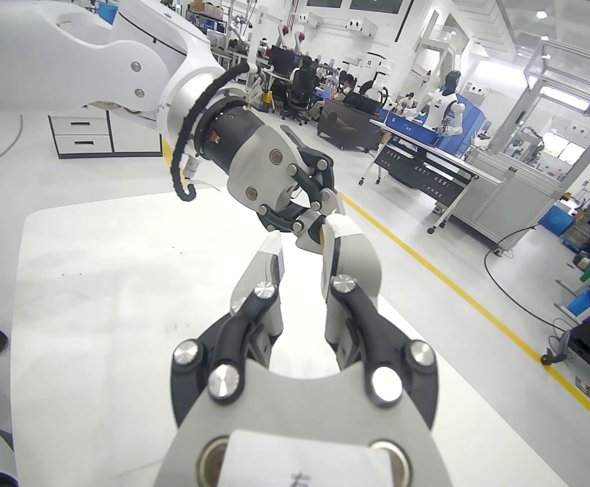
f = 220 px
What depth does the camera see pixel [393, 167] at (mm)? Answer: 2565 mm.
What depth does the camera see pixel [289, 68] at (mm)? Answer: 4633 mm.
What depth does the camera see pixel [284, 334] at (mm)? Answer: 373 mm.
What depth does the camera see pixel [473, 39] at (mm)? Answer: 4464 mm.
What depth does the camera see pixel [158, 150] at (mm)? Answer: 2081 mm.
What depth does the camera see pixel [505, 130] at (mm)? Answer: 2104 mm.
